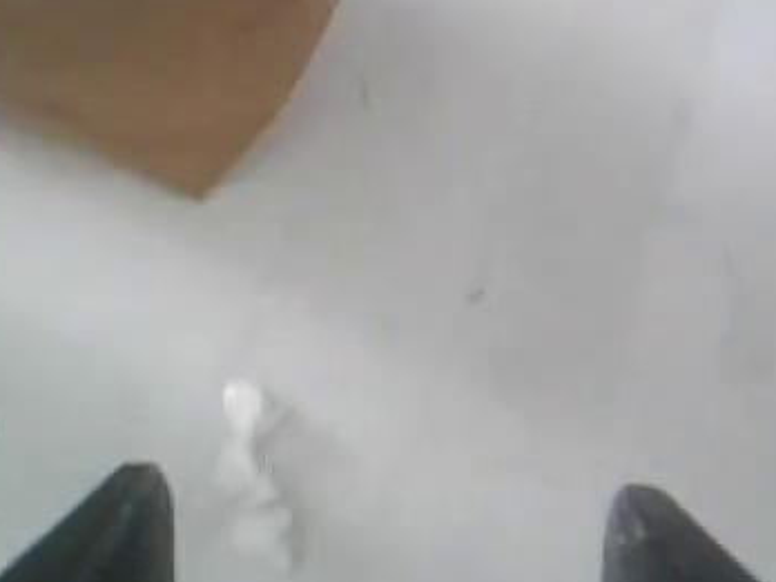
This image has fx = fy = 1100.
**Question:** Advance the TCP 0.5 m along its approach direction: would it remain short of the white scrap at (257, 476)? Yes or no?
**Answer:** no

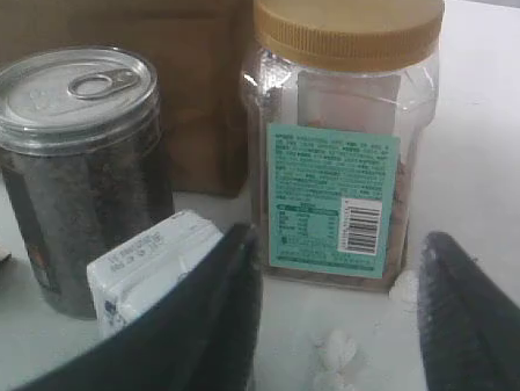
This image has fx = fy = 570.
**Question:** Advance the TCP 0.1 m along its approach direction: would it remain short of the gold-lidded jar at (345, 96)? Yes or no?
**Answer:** yes

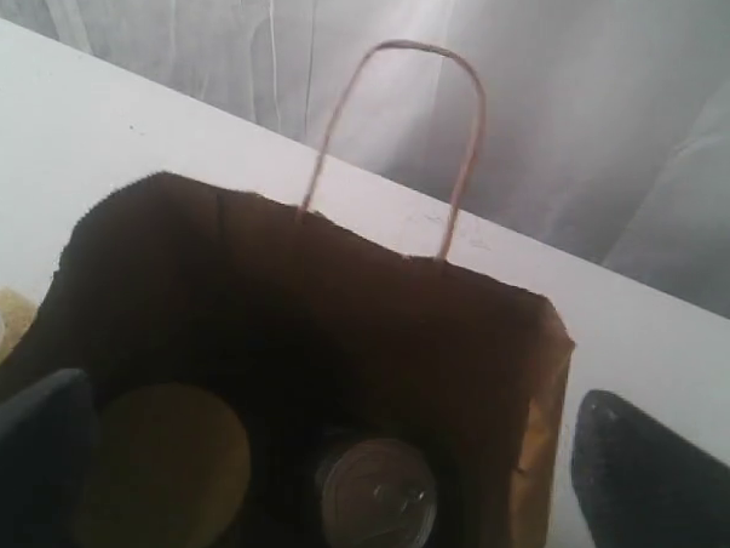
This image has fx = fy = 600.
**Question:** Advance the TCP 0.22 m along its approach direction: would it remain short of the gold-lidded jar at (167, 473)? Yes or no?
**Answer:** no

